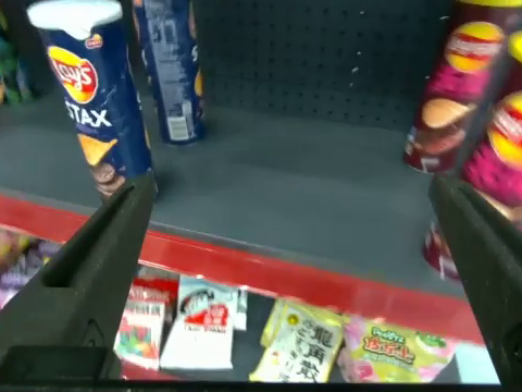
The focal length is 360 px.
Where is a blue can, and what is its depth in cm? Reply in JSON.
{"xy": [163, 16], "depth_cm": 38.4}
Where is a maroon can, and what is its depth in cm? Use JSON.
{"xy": [485, 20], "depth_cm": 32.9}
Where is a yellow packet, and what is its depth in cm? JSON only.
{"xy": [306, 333], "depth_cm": 70.4}
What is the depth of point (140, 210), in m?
0.114
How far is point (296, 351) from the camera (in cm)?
68.0
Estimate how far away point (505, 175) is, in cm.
23.8
